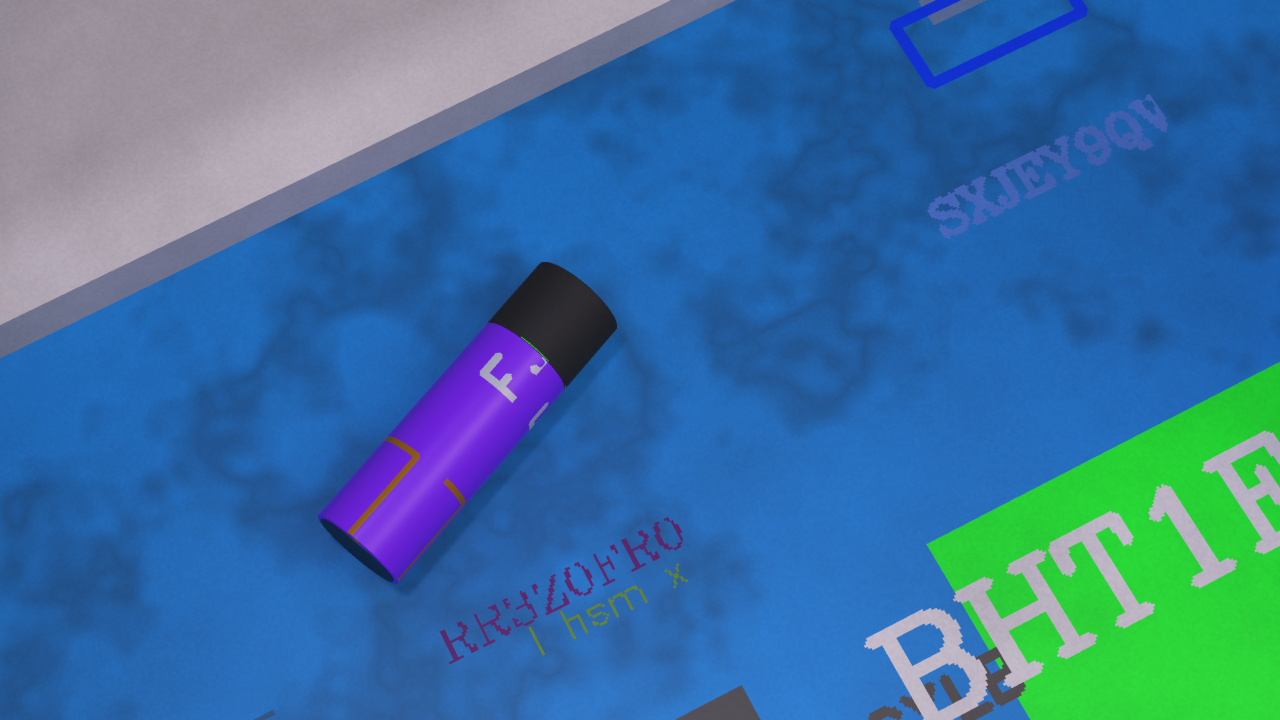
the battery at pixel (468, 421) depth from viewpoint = 42.7cm
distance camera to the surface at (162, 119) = 46.2cm
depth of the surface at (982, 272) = 45.8cm
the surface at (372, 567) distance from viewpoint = 43.2cm
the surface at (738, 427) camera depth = 44.7cm
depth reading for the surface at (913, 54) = 47.8cm
